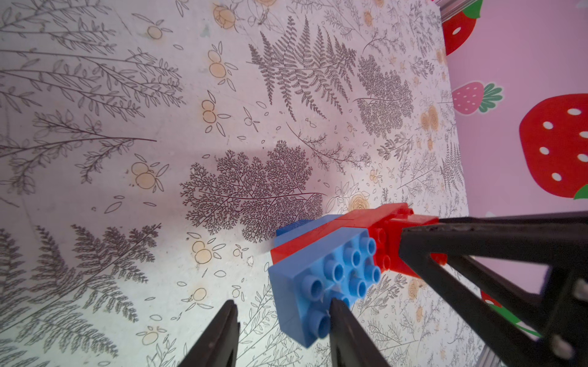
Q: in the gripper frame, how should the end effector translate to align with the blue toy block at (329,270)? right by 18 millimeters; up by 20 millimeters
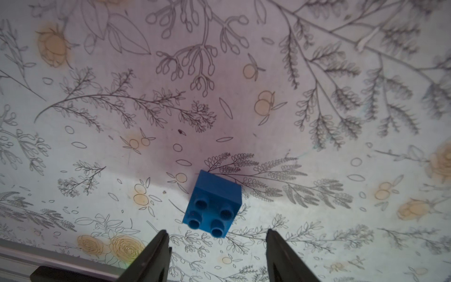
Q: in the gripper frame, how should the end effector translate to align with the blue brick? left by 3 millimeters; up by 18 millimeters
